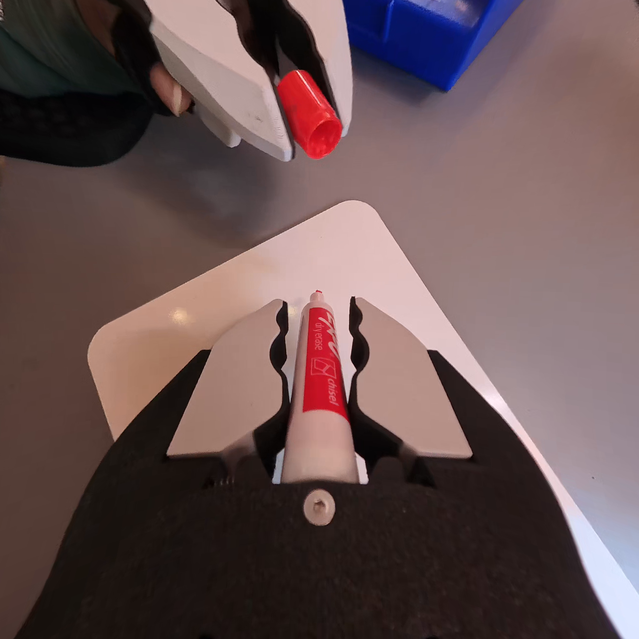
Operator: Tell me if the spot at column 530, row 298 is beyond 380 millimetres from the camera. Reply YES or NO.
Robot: NO
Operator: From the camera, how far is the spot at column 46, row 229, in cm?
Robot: 21.2 centimetres
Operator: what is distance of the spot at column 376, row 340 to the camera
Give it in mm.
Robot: 98 millimetres
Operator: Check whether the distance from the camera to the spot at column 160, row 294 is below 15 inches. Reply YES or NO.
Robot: YES
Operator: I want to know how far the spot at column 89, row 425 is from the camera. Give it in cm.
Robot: 17.7 centimetres
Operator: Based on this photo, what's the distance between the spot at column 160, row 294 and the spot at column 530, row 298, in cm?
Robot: 25.9 centimetres
